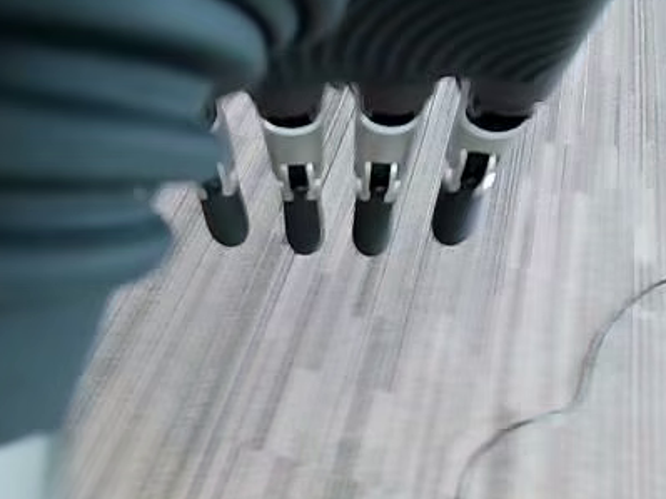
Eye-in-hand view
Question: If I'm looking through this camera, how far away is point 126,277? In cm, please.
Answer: 7.0 centimetres

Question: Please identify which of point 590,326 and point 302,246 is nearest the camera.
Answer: point 302,246

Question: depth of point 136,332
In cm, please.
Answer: 64.5 centimetres

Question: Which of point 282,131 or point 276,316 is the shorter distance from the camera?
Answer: point 282,131

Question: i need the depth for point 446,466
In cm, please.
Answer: 59.8 centimetres

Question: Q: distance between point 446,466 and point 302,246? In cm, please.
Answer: 50.1 centimetres

